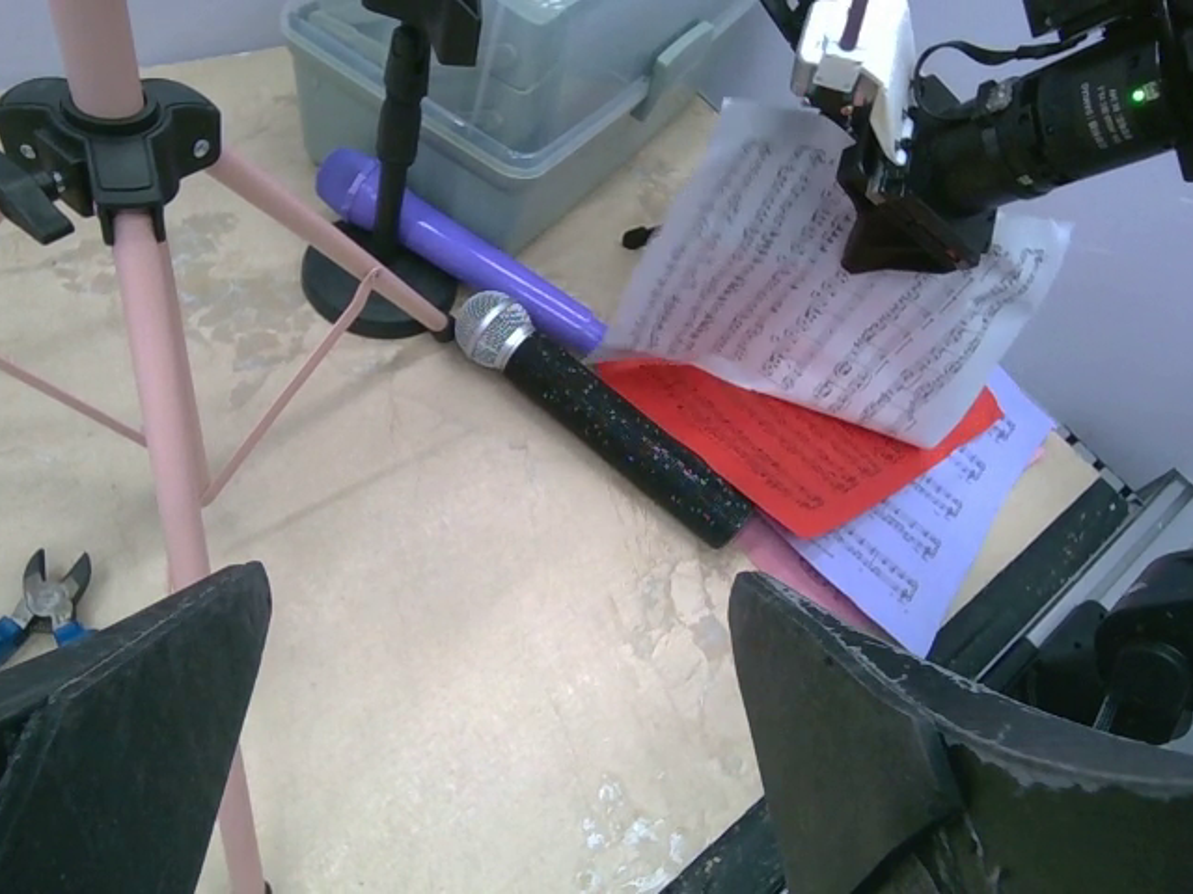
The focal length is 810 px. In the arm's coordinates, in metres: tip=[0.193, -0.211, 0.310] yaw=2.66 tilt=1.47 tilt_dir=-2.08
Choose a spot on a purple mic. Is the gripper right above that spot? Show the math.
Purple mic: at (437, 237)
Where the gripper would land: (373, 857)
Offset right in the image ≈ -0.006 m, after correcting for the viewing angle (in raw pixels, the point is right of the landing spot)
Offset up in the image ≈ 0.378 m
Image right, in the arm's axes = (cos(yaw), sin(yaw)) = (cos(2.66), sin(2.66)) = (-0.886, 0.463)
Image up, in the arm's axes = (-sin(yaw), cos(yaw)) = (-0.463, -0.886)
Move = offset right × image right + offset up × image up = -0.006 × (-0.886, 0.463) + 0.378 × (-0.463, -0.886) = (-0.170, -0.338) m
Target = tip + move = (0.193, -0.211) + (-0.170, -0.338) = (0.023, -0.549) m
Length of the move = √((-0.170)² + (-0.338)²) = 0.378 m
Lined up (within 0.02 m)? 0.378 ≥ 0.02, so no
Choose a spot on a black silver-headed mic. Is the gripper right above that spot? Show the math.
Black silver-headed mic: at (502, 345)
Where the gripper would land: (373, 857)
Offset right in the image ≈ 0.046 m
Offset up in the image ≈ 0.299 m
Image right, in the arm's axes = (cos(yaw), sin(yaw)) = (cos(2.66), sin(2.66)) = (-0.886, 0.463)
Image up, in the arm's axes = (-sin(yaw), cos(yaw)) = (-0.463, -0.886)
Move = offset right × image right + offset up × image up = 0.046 × (-0.886, 0.463) + 0.299 × (-0.463, -0.886) = (-0.179, -0.244) m
Target = tip + move = (0.193, -0.211) + (-0.179, -0.244) = (0.014, -0.455) m
Length of the move = √((-0.179)² + (-0.244)²) = 0.303 m
Lined up (within 0.02 m)? 0.303 ≥ 0.02, so no
